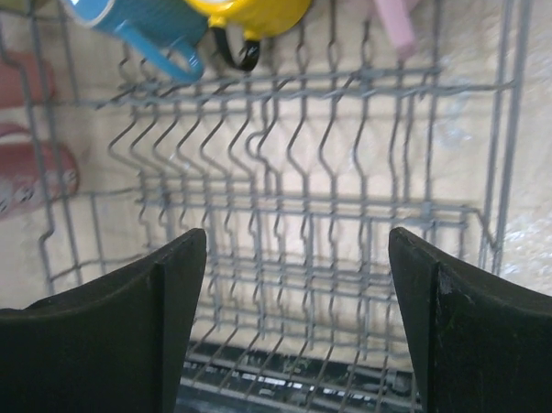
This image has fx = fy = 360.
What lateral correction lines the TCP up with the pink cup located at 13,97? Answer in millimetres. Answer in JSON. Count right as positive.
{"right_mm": -321}
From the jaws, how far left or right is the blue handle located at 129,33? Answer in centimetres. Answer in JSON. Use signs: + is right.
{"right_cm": -13.1}
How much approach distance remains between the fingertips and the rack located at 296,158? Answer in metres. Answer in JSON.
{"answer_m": 0.173}
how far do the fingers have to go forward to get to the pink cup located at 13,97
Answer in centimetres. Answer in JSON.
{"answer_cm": 25.8}
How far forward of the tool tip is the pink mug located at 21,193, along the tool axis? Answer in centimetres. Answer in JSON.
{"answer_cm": 17.1}
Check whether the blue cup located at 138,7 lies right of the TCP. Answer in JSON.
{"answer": false}
